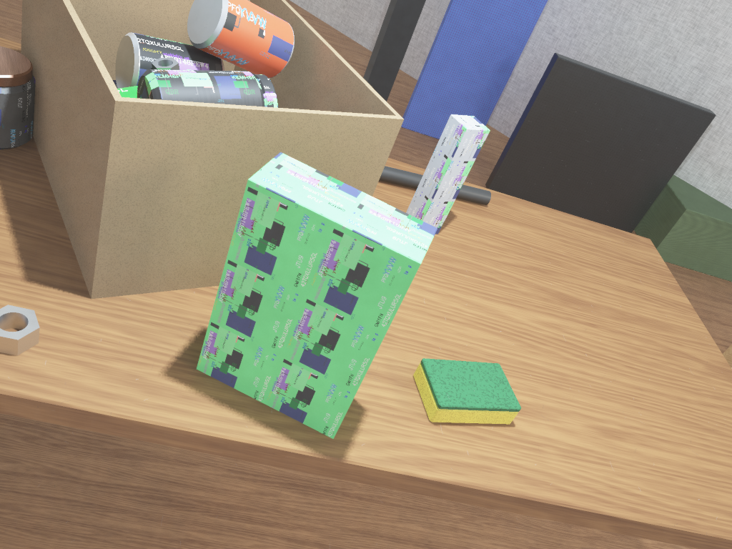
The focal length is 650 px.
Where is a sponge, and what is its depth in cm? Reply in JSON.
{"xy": [465, 392], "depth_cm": 69.2}
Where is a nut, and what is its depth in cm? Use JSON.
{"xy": [21, 337], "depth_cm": 56.5}
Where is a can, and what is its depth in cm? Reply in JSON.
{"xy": [241, 35], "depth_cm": 74.7}
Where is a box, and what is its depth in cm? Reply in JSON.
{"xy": [447, 169], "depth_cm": 89.2}
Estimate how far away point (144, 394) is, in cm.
58.7
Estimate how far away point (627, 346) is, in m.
0.92
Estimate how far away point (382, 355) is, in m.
0.73
